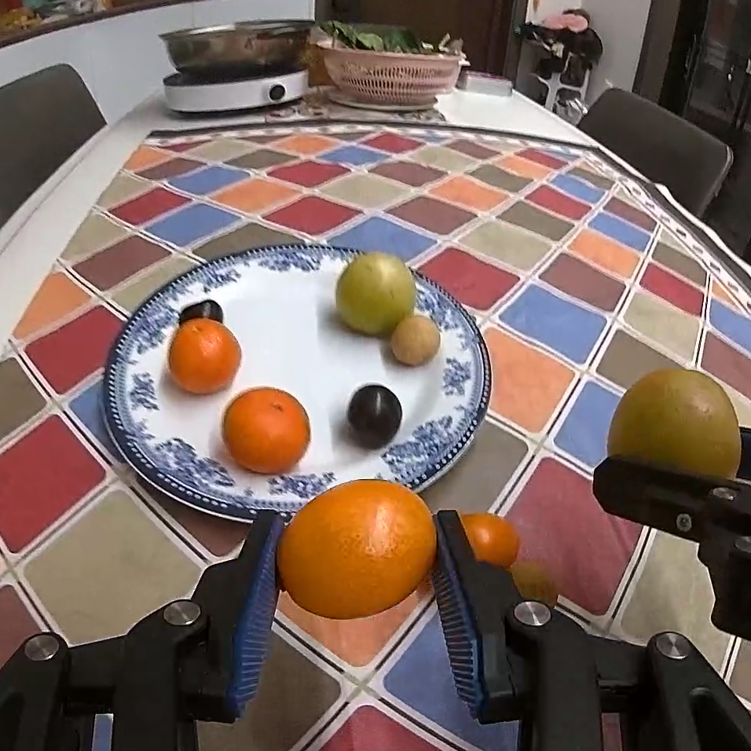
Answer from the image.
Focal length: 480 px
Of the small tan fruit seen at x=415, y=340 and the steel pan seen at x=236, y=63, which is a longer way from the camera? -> the steel pan
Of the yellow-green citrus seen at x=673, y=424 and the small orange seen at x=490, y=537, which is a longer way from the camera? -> the small orange
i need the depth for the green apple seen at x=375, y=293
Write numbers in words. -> twenty-seven centimetres
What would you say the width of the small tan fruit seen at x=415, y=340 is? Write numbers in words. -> three centimetres
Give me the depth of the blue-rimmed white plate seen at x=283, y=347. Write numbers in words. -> twenty-eight centimetres
